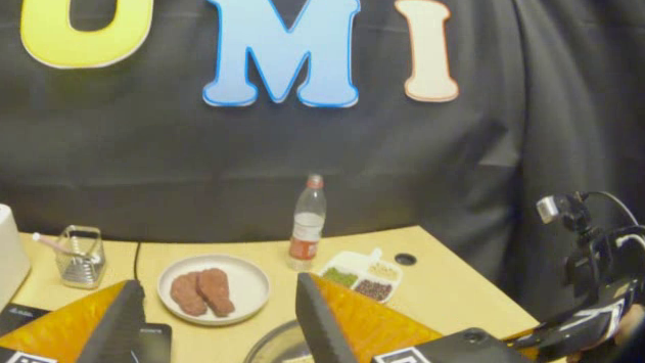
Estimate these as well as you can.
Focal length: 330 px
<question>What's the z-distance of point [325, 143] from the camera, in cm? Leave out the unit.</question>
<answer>74.9</answer>
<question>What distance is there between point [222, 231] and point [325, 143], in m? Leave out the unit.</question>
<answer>0.341</answer>
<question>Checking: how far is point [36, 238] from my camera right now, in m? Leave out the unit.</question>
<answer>0.382</answer>
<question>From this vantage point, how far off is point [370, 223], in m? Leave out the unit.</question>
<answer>0.915</answer>
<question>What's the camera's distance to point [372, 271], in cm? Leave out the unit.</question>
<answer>71.0</answer>
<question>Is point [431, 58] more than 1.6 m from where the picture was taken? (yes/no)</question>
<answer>No</answer>
